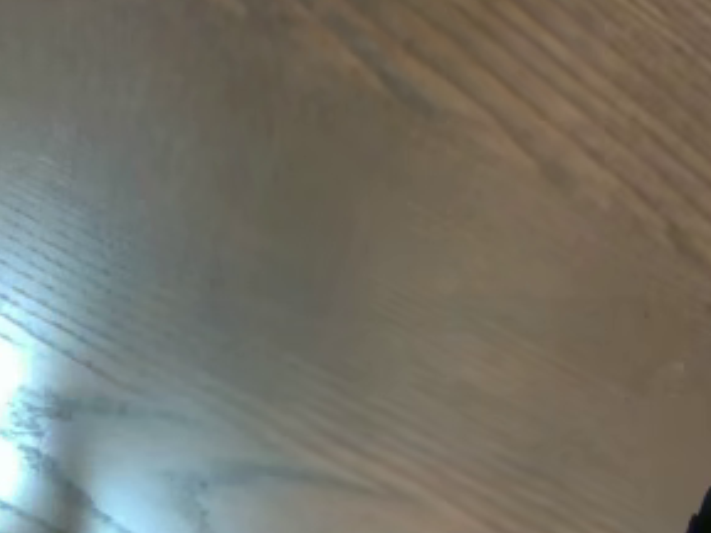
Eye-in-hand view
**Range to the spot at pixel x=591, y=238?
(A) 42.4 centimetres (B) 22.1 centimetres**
(A) 42.4 centimetres

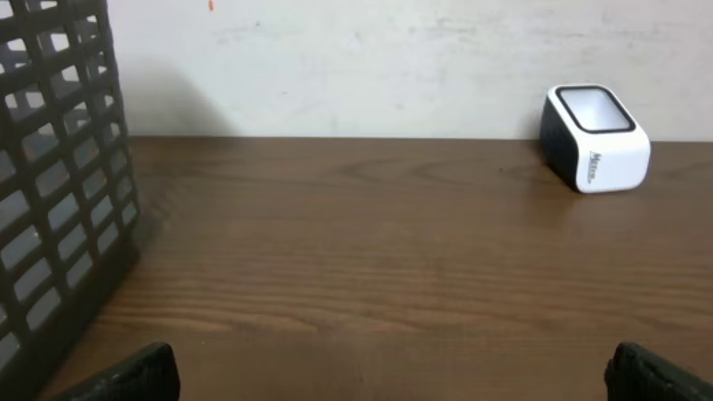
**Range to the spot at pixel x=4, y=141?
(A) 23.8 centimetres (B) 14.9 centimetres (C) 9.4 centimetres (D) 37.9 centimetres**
(A) 23.8 centimetres

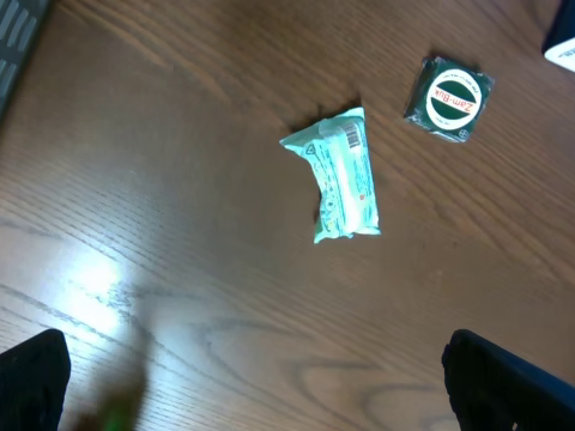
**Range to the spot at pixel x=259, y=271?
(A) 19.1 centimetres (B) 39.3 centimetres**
(B) 39.3 centimetres

